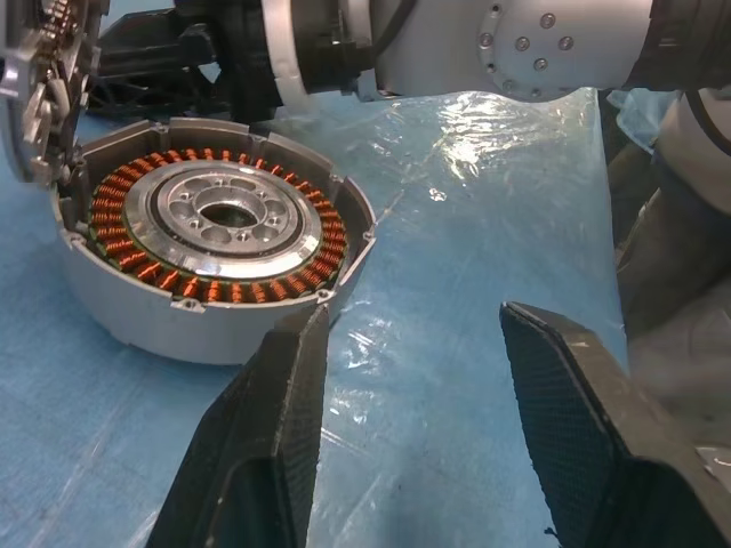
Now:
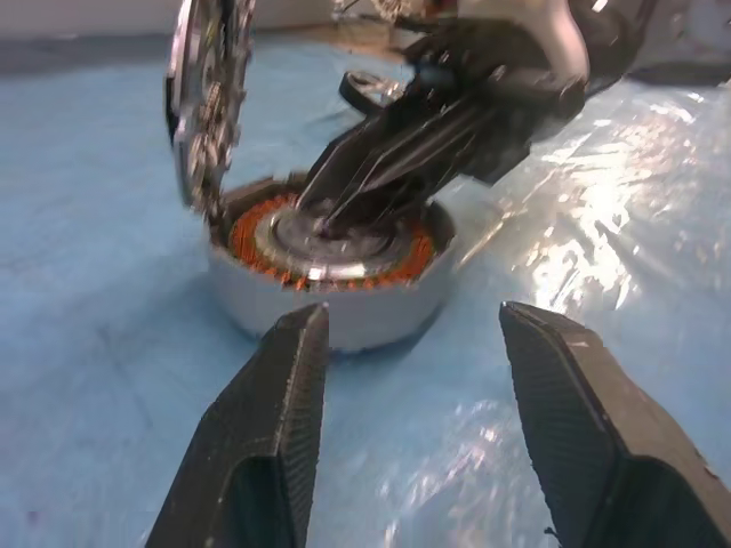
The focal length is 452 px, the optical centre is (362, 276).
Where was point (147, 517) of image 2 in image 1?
out of view
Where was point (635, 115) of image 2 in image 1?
hidden
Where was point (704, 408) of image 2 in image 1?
hidden
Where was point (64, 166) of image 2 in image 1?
out of view
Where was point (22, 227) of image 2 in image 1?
out of view
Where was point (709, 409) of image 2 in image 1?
hidden
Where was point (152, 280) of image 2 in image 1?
out of view
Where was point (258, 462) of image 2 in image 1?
on the gripper
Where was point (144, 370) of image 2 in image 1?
out of view
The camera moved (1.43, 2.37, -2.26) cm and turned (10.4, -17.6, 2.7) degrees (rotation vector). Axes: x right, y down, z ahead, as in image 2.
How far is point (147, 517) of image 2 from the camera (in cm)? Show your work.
Match in image 1: out of view, so can't triangulate
Estimated depth ~ 10.9 cm
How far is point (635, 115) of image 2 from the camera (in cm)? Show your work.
Match in image 1: hidden, so can't triangulate
Estimated depth ~ 46.8 cm
